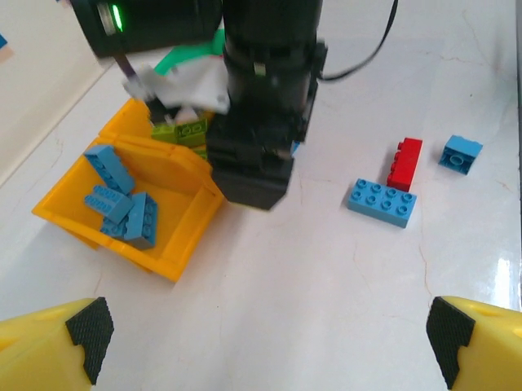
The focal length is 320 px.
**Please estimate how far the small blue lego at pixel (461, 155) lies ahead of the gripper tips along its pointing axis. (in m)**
approximately 0.257m

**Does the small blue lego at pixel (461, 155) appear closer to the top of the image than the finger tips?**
yep

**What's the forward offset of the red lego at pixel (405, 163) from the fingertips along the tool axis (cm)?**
approximately 25.4cm

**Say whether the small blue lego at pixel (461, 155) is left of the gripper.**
nope

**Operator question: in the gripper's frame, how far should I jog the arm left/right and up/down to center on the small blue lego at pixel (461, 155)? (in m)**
right by 0.210m, then down by 0.037m

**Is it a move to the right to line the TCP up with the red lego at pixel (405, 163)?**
yep

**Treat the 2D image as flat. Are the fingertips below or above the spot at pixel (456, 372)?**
above

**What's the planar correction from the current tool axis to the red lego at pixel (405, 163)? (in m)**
right by 0.151m, then down by 0.045m

